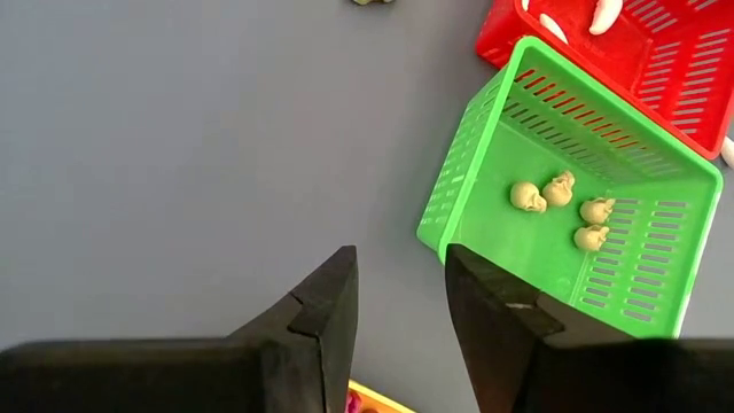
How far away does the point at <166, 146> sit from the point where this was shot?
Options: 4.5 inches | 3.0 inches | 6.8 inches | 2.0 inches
6.8 inches
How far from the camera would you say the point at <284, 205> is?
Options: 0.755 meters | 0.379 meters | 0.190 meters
0.190 meters
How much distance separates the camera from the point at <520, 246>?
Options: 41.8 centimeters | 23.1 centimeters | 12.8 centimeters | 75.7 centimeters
23.1 centimeters
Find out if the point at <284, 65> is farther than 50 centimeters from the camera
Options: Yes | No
No
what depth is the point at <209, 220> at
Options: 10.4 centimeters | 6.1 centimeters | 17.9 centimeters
17.9 centimeters
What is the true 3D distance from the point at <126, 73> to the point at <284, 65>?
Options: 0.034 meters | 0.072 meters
0.072 meters
